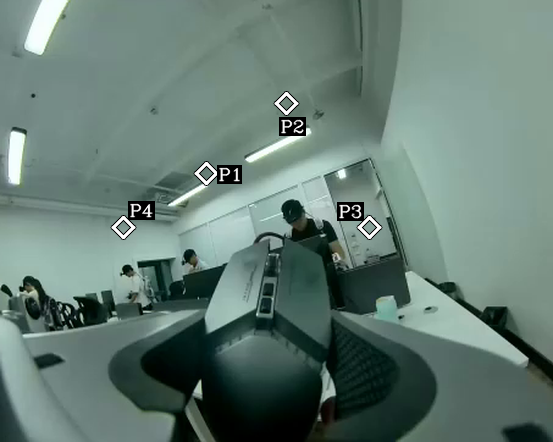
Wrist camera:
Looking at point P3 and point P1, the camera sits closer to point P3.
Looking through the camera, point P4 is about 3.7 m away.
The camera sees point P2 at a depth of 2.9 m.
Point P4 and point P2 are 4.5 m apart.
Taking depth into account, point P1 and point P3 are 3.8 m apart.
